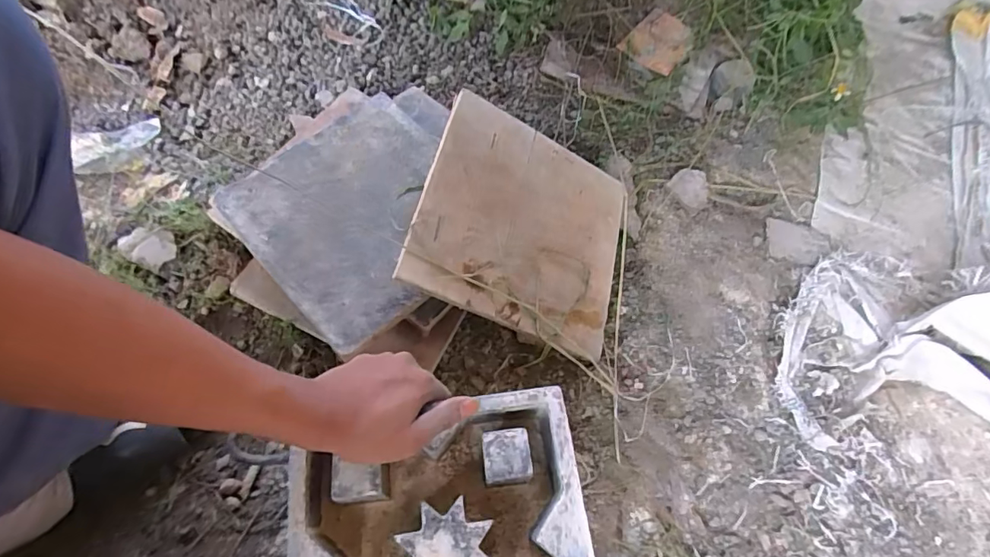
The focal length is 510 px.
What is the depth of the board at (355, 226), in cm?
58.0
